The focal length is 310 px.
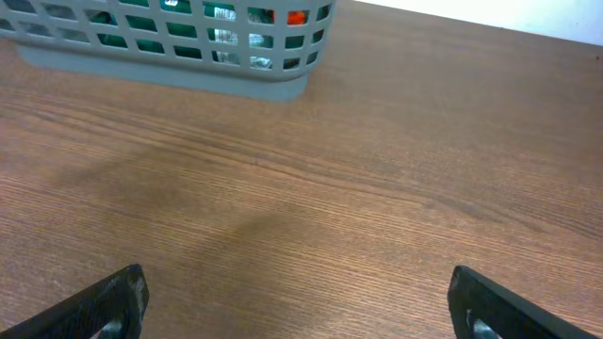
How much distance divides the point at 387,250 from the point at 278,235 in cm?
8.4

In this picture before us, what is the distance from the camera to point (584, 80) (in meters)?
0.43

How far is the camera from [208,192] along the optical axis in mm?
253

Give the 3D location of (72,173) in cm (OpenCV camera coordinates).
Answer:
(-18.9, 0.5, 25.3)

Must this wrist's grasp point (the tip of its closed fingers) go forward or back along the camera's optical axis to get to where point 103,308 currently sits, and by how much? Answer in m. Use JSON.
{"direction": "back", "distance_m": 0.021}

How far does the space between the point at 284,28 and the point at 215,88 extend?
11.2cm

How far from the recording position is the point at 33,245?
8.33 inches

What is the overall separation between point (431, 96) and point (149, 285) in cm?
35.1

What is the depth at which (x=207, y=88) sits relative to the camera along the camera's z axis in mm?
330

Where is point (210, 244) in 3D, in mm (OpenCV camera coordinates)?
(-65, 56, 224)

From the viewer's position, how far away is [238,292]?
205mm

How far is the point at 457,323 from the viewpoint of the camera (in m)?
0.09

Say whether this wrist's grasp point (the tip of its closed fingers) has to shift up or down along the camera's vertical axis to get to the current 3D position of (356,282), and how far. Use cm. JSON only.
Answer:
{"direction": "down", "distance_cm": 4.6}

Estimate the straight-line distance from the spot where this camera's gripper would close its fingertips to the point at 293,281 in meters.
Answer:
0.13

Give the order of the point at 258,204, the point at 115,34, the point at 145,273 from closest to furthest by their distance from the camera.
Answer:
1. the point at 145,273
2. the point at 258,204
3. the point at 115,34

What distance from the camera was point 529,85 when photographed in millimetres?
408

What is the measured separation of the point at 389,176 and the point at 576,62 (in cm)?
42.1

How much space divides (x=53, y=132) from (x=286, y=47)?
0.23 metres

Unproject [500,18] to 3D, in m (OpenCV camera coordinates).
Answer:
(0.343, -0.255, 0.514)

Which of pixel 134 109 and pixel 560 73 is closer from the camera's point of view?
pixel 134 109

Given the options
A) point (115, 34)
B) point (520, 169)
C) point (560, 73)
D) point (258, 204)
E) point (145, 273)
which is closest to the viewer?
point (145, 273)

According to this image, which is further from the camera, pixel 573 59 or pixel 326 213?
pixel 573 59

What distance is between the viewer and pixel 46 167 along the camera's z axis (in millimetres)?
255

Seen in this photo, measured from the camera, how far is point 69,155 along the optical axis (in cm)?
26.4

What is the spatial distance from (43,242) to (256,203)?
5.99 inches

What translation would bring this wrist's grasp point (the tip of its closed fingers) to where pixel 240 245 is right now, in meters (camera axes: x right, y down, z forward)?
(-0.043, 0.022, 0.131)

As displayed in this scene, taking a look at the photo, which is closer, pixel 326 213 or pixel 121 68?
pixel 326 213
